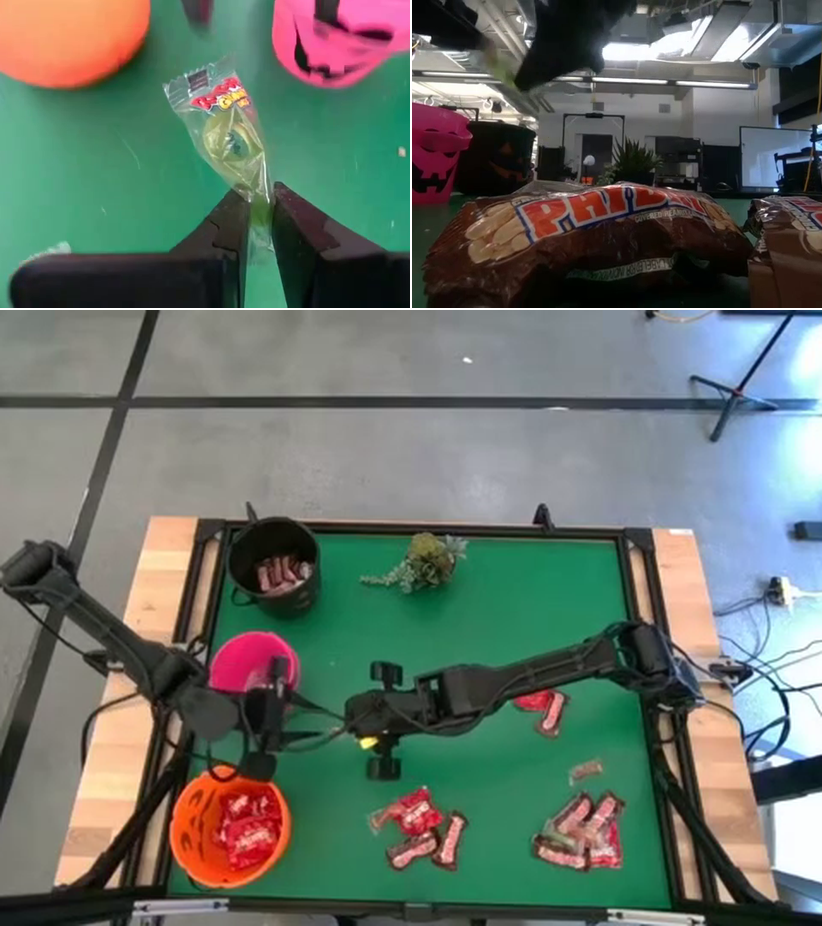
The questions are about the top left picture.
more distant: the surface at (263, 184) or the surface at (341, 120) ... the surface at (341, 120)
distance the surface at (119, 103) to the surface at (139, 44) ... 2.3 in
viewer distance to the surface at (119, 103) ... 10.3 in
farther from viewpoint the surface at (167, 54) vs the surface at (378, 49) ... the surface at (167, 54)
the surface at (139, 44) depth ... 10.5 in
the surface at (77, 187) z-depth ... 9.3 in
the surface at (263, 184) → the surface at (378, 49) length ... 6.3 in
